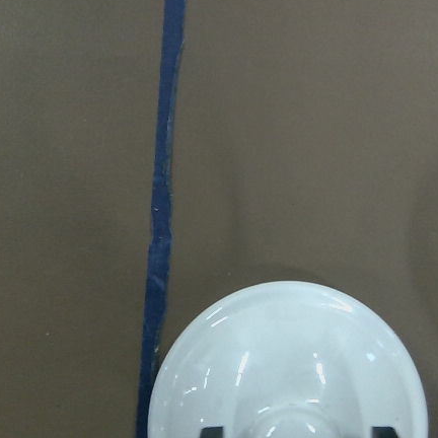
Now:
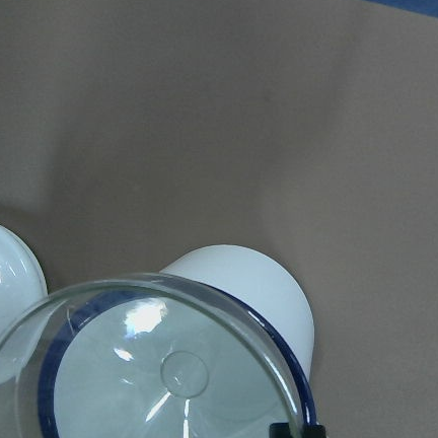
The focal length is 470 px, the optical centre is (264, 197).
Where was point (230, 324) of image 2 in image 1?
out of view
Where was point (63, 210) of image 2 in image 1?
[389, 247]
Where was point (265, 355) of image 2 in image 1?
out of view
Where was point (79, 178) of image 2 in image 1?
[403, 198]
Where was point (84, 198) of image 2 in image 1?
[416, 222]
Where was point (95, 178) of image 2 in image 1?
[426, 192]
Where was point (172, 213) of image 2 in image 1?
out of view
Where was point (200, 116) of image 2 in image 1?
out of view
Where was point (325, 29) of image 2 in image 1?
out of view
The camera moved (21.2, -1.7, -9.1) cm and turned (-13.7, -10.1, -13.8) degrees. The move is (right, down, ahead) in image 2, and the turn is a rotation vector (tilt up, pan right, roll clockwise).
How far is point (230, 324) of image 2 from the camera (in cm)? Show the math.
In image 1: out of view, so can't triangulate
Estimated depth ≈ 17.5 cm
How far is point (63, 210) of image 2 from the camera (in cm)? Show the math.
In image 1: (389, 247)
Lens distortion: small
Corrected for the turn = (389, 247) rotated by (13.7, 10.1, 13.8) degrees = (479, 175)
Parallax in x = 479 - 63 = 416 px
Pixels from centre = 479 - 264 = 215 px
Depth = (focal length · move right - pixels from centre · move ahead) / parallax = (470 · 21.2 - 215 · (-9.1)) / 416 = (9964 - (-1956.5)) / 416 = 11920.5 / 416 = 28.7 cm
